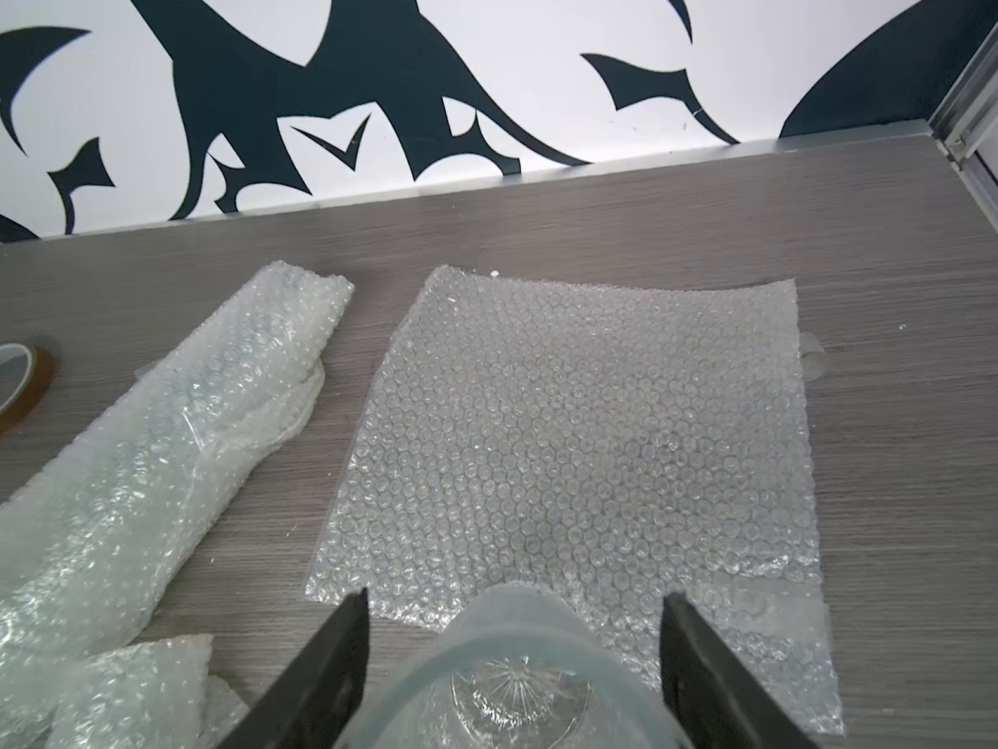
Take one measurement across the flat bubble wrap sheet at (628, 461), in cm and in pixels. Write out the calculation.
True size ~ 31.4 cm
Edge pixels: (368, 393), (816, 510)
Size in pixels = sqrt((816 - 368)**2 + (510 - 393)**2) = 463 px
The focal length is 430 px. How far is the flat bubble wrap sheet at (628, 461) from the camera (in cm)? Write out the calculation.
Depth = focal length * true size / size in pixels = 430 * 31.4 / 463 = 29.2 cm
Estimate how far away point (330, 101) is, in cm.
41.0
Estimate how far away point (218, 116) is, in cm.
42.1
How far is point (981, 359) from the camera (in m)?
0.282
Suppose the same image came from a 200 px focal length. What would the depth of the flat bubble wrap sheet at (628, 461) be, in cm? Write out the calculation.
Depth = focal length * true size / size in pixels = 200 * 31.4 / 463 = 13.6 cm
